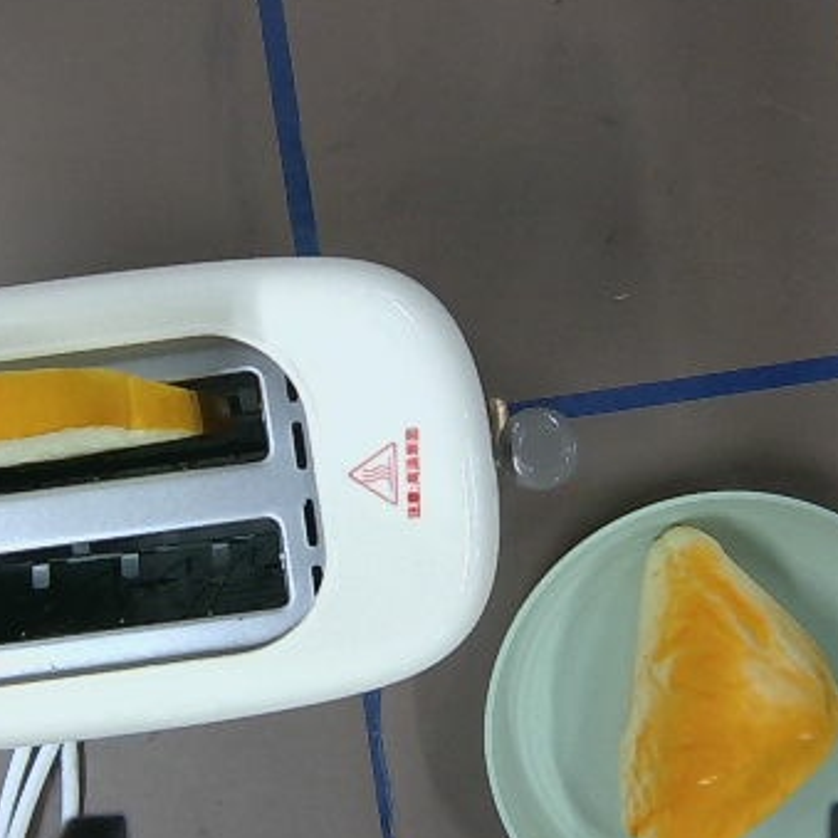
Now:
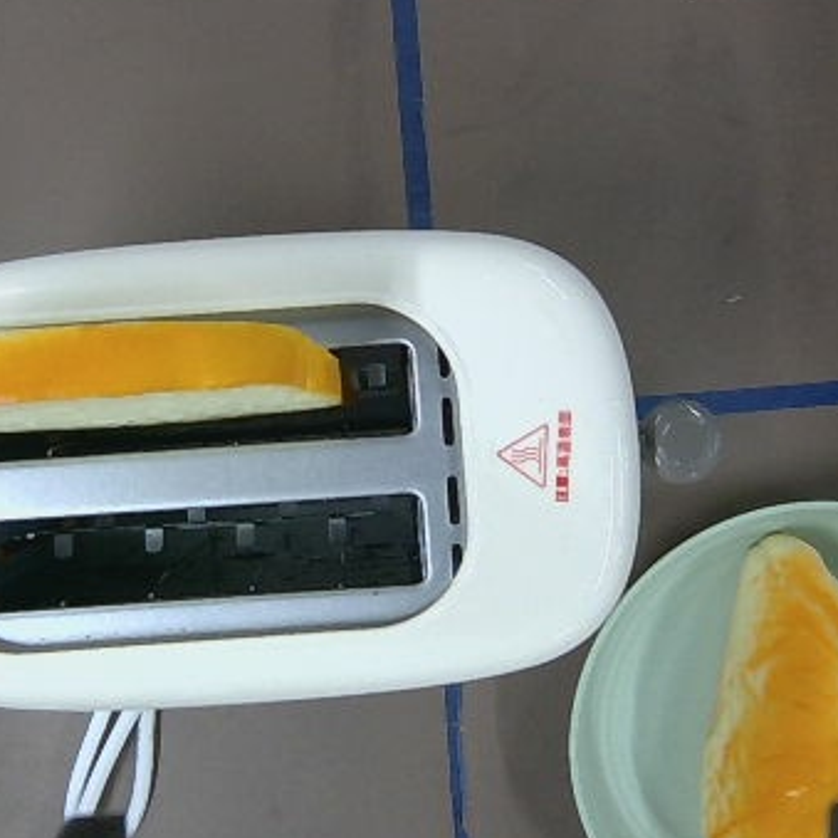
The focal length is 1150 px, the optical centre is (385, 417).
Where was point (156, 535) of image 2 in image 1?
[43, 571]
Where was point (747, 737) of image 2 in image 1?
[657, 729]
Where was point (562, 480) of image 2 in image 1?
[413, 496]
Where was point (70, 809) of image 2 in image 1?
out of view
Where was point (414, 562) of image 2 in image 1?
[279, 585]
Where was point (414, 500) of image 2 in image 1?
[274, 524]
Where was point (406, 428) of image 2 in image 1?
[262, 454]
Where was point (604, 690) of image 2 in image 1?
[519, 689]
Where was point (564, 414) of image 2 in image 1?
[411, 431]
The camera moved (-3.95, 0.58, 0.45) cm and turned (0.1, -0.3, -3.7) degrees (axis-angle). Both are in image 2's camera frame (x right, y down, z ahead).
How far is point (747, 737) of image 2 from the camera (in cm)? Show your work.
In image 1: (657, 729)
Lens distortion: small
Corrected for the turn = (657, 729) rotated by (-0.1, 0.3, 3.7) degrees = (643, 749)
Shift in x = 643 - 747 = -104 px
Pixels from centre = 643 - 385 = 258 px
Depth = (focal length × move right - pixels from centre × move ahead) / shift = (1150 × (-3.95) - 258 × 0.45) / (-104) = (-4542.5 - 116.1) / (-104) = -4658.6 / (-104) = 44.8 cm
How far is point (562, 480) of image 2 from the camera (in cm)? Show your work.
In image 1: (413, 496)
Lens distortion: small
Corrected for the turn = (413, 496) rotated by (-0.1, 0.3, 3.7) degrees = (414, 500)
Shift in x = 414 - 562 = -148 px
Pixels from centre = 414 - 385 = 29 px
Depth = (focal length × move right - pixels from centre × move ahead) / shift = (1150 × (-3.95) - 29 × 0.45) / (-148) = (-4542.5 - 13.05) / (-148) = -4555.55 / (-148) = 30.8 cm
